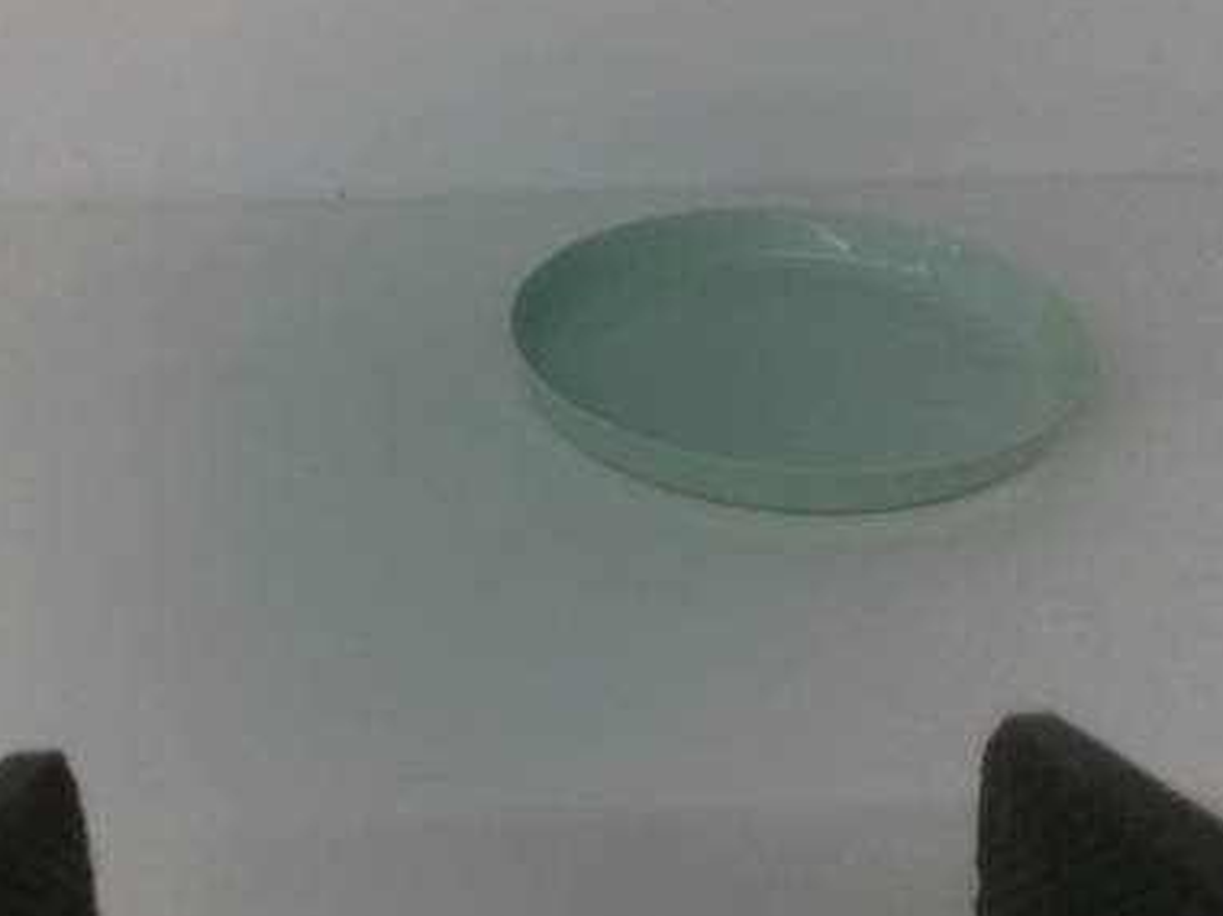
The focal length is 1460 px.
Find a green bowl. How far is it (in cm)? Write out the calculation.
Location: (805, 362)
Opposite edges: (527, 361), (1092, 361)
Apparent span = 1092 − 527 = 565 px
Actual span ≈ 18.3 cm
Distance from the camera = focal length × actual span / apparent span = 1460 × 18.3 / 565 = 47.3 cm
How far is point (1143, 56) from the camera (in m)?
0.616
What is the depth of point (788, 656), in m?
0.369
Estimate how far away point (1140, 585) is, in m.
0.393
